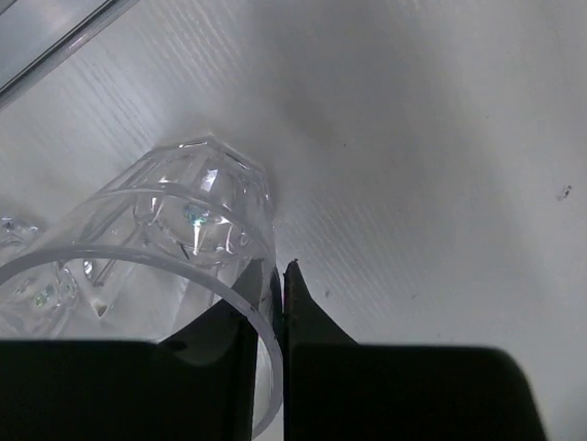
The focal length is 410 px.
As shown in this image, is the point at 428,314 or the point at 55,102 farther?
the point at 428,314

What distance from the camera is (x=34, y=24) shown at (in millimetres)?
151

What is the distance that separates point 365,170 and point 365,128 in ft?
0.060

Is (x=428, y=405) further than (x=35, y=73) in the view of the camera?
No

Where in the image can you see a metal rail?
(33,42)

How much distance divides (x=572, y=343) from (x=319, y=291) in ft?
0.470

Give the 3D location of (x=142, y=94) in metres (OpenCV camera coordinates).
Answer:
(-0.059, -0.050, 0.159)

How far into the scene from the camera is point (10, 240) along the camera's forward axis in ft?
0.603

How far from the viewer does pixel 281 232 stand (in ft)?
0.618

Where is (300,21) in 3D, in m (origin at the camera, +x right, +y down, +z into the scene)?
(0.002, -0.072, 0.147)

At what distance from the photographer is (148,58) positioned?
153 millimetres

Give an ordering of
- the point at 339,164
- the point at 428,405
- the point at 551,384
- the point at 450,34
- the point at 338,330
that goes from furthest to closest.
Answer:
the point at 551,384 → the point at 339,164 → the point at 450,34 → the point at 338,330 → the point at 428,405

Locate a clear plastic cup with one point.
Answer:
[168, 229]

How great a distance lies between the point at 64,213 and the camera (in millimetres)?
184

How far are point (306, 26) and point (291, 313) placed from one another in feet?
0.351

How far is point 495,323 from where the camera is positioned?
0.213 m

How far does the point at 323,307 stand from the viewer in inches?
8.22

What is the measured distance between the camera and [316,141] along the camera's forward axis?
0.552 ft

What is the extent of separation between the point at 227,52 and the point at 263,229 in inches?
2.91
